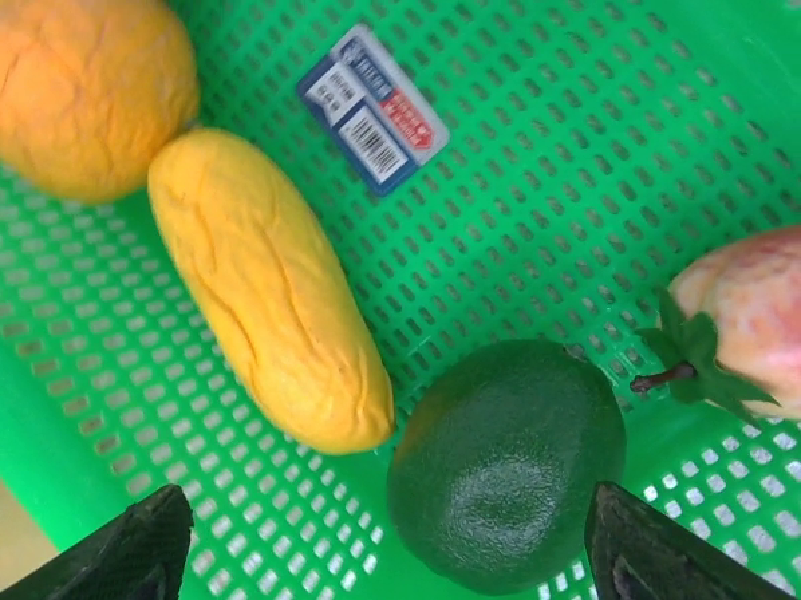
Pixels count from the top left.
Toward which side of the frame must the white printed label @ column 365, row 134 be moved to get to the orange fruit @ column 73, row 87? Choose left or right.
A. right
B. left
B.
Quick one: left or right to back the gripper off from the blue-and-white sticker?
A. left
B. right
B.
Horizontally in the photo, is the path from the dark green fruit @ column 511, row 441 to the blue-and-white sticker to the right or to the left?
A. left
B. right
A.
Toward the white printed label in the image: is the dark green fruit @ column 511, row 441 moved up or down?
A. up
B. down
A.
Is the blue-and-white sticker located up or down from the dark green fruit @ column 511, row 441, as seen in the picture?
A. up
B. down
A.
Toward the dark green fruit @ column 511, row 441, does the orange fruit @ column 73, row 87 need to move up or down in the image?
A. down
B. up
A.
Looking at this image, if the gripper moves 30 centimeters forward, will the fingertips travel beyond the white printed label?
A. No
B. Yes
B.
